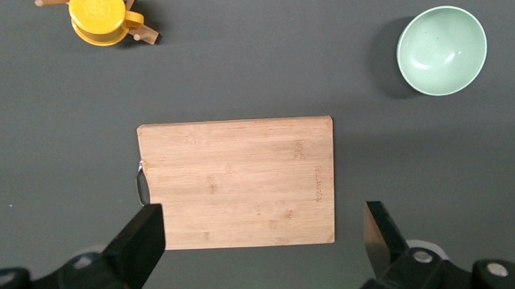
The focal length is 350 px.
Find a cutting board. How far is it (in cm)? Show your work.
Pixel: (234, 183)
Opposite edges: (148, 187), (332, 179)
Size in pixels = √((332 − 148)² + (187 − 179)²) = 184 px
Physical size ≈ 32.3 cm
Distance from the camera = focal length × physical size ÷ size in pixels = 350 × 32.3 ÷ 184 = 61.4 cm
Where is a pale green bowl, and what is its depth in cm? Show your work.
Pixel: (441, 46)
Opposite edges: (409, 83), (475, 17)
Size in pixels = √((475 − 409)² + (83 − 17)²) = 93 px
Physical size ≈ 13.4 cm
Distance from the camera = focal length × physical size ÷ size in pixels = 350 × 13.4 ÷ 93 = 50.4 cm
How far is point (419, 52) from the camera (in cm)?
55.6
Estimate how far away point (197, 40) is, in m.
0.561
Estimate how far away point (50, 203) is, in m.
0.622
